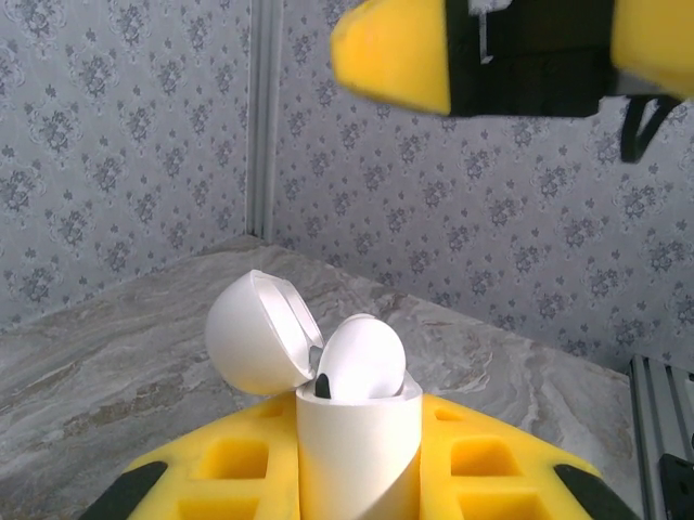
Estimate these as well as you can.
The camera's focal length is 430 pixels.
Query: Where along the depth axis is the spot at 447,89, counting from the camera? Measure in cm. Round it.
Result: 16 cm
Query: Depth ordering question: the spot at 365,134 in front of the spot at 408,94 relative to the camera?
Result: nope
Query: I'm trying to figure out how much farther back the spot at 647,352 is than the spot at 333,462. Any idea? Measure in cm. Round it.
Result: 59 cm
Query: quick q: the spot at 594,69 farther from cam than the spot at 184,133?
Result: nope
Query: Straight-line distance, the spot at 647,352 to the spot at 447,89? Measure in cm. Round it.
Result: 69 cm
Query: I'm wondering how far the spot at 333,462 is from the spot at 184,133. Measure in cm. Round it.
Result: 72 cm
